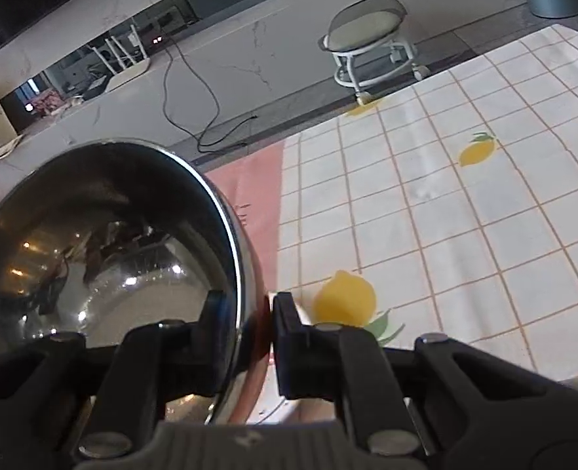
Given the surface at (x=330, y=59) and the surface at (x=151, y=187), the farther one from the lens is the surface at (x=330, y=59).
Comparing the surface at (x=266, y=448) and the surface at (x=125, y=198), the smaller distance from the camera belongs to the surface at (x=266, y=448).
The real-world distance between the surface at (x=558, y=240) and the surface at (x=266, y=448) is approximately 0.31 m.
